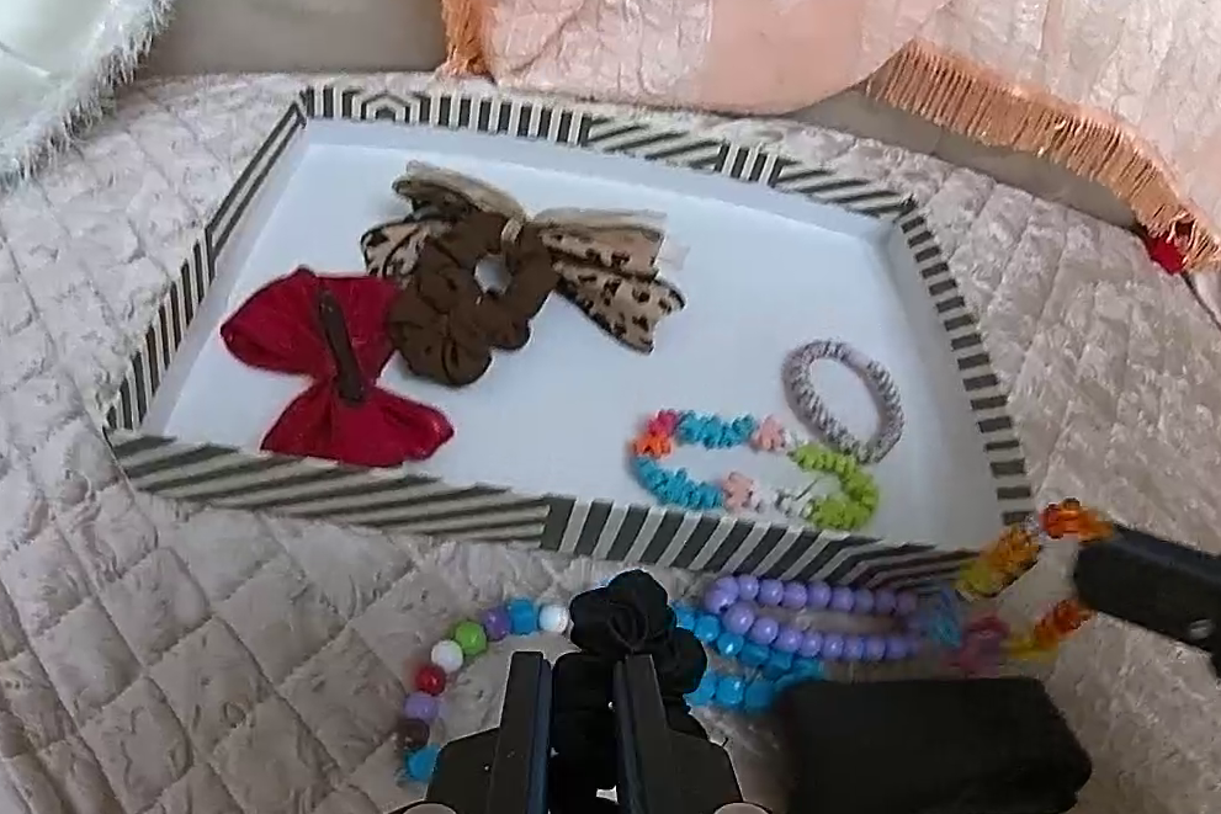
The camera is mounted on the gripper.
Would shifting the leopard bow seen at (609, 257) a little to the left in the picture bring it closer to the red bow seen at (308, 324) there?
yes
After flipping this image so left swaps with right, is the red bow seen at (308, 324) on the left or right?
right
